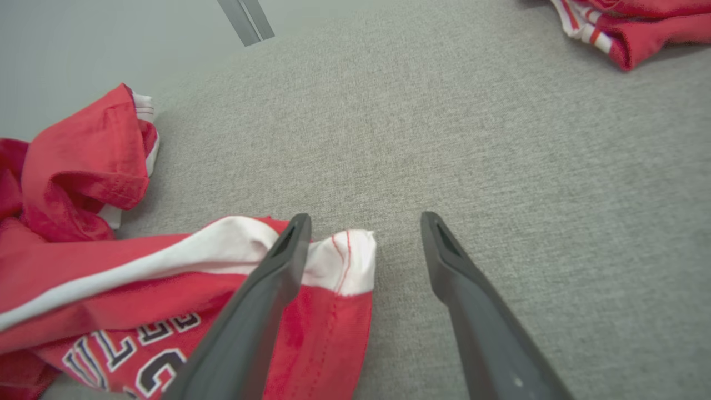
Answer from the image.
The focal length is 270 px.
The distance from the camera to point (570, 230) is 10.4cm.
Point (570, 230) and point (532, 40) sit about 13.7cm from each other.
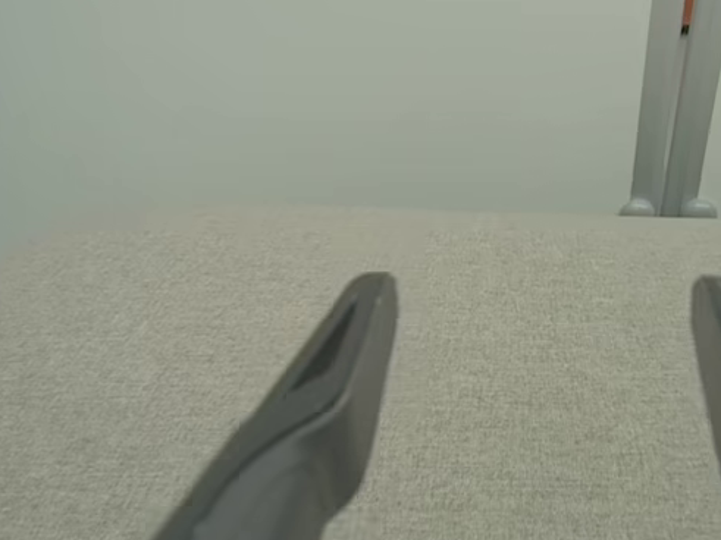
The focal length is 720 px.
The distance from the camera to point (223, 352) is 34.1cm.
Point (65, 499) and point (408, 247) sit about 20.9cm from each other.
